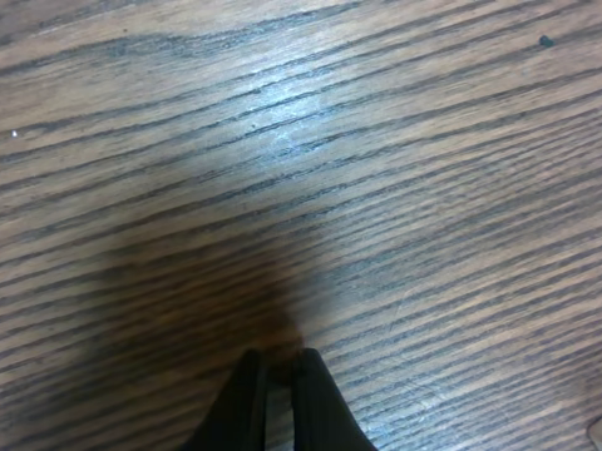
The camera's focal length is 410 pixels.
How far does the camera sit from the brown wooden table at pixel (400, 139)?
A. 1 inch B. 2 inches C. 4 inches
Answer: C
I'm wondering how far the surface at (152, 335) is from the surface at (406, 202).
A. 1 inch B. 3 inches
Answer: B
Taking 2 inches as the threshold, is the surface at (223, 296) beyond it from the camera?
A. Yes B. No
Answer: A
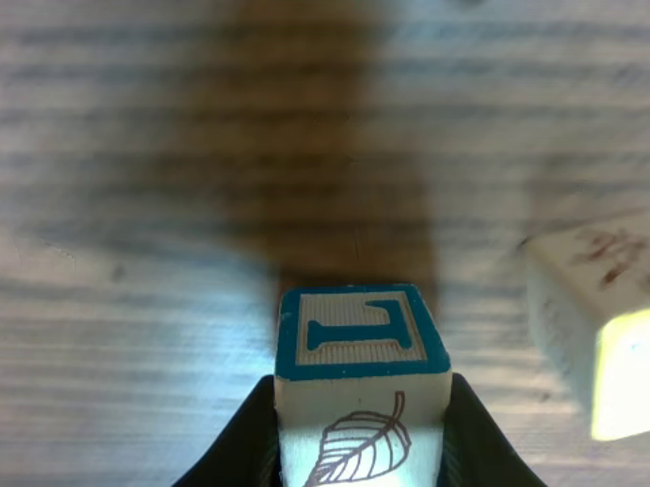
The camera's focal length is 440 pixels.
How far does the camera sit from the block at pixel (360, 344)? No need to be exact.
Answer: 3 inches
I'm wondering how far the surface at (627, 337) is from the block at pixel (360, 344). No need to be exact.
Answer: 2 inches
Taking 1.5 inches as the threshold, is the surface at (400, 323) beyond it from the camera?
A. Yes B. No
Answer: A
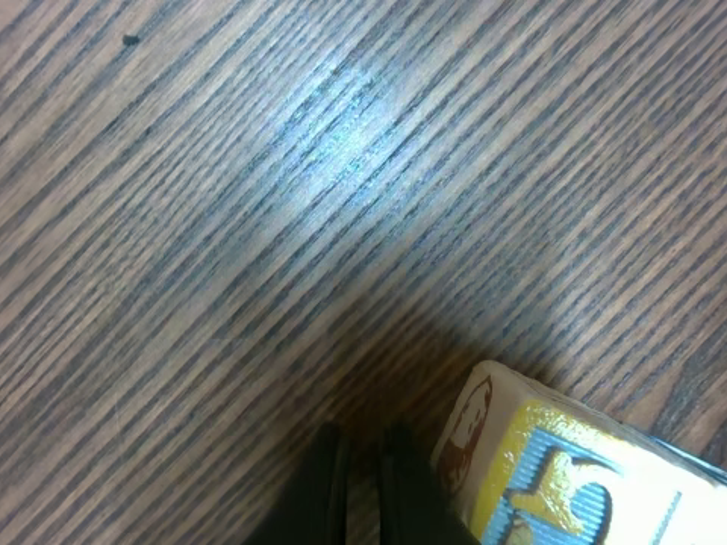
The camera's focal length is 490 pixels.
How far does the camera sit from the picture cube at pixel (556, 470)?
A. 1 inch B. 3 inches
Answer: B
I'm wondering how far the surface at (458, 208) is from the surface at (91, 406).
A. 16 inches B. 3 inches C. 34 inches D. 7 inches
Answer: B
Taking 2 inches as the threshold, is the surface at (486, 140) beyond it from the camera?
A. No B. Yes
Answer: B
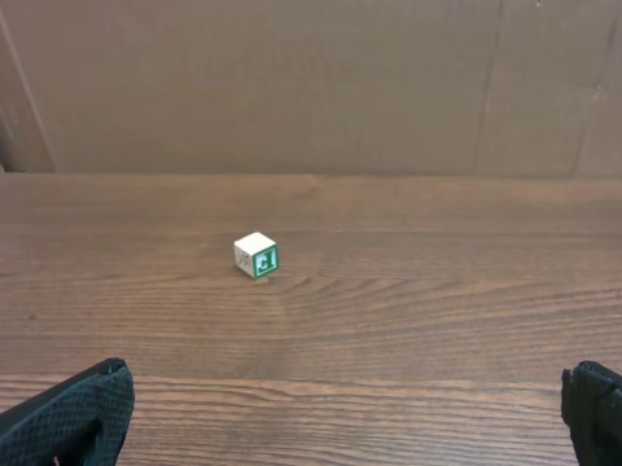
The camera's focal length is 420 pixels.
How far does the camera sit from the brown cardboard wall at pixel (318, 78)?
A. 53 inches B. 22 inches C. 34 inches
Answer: B
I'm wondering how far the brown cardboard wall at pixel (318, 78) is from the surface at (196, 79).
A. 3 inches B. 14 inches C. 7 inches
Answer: C
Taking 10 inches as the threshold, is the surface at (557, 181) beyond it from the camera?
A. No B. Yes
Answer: B
